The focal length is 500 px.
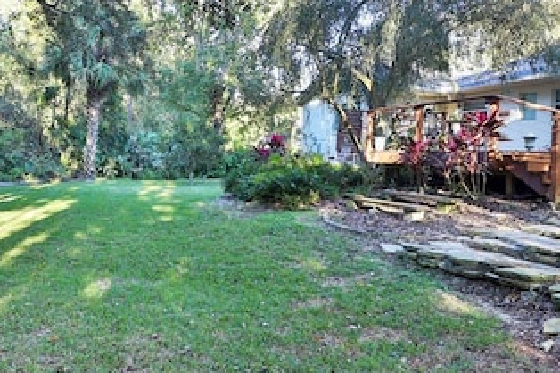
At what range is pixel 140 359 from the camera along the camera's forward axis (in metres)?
3.44

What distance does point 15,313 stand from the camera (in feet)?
13.4

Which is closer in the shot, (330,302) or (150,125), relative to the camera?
(330,302)

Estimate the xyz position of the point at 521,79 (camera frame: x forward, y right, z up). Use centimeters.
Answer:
(1502, 668, 311)

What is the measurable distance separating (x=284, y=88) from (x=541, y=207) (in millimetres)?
7921

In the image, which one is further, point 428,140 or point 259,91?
point 259,91

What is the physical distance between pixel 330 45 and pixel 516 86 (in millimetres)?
6584

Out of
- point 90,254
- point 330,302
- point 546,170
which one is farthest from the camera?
point 546,170

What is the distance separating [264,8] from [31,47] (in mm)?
14646

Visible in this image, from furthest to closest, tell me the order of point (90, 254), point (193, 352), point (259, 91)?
point (259, 91), point (90, 254), point (193, 352)

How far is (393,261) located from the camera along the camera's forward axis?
621 centimetres

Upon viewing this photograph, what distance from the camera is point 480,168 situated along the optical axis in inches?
363

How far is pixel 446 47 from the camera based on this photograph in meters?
13.1

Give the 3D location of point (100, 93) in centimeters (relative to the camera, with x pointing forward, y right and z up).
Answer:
(1824, -691, 357)

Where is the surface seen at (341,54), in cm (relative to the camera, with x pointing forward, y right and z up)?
(1290, 149, 341)

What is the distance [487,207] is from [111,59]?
14499mm

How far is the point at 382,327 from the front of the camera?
14.0 feet

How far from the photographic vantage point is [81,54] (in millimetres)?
16790

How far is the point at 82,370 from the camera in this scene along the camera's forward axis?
3230 millimetres

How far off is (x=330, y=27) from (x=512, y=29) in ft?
14.3

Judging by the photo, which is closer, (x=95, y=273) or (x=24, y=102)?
(x=95, y=273)

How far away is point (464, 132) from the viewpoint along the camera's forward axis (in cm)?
912

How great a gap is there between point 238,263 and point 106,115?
1607 cm
